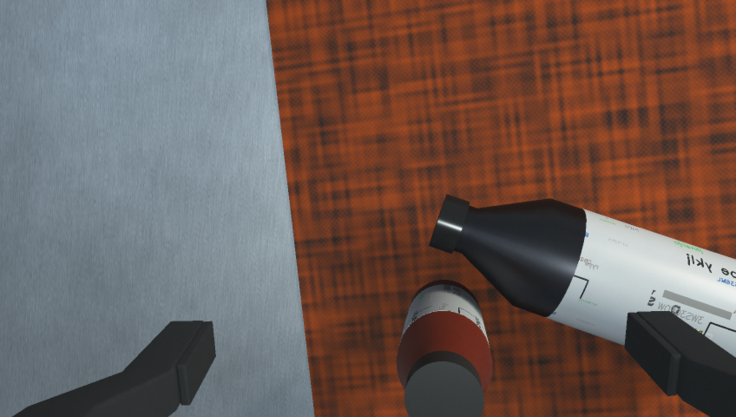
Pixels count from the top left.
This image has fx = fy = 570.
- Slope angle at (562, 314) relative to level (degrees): 51 deg
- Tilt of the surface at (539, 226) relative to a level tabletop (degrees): 42 deg
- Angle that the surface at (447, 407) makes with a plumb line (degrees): 90 deg
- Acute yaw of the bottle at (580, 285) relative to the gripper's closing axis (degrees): 20 deg
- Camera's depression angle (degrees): 81 deg
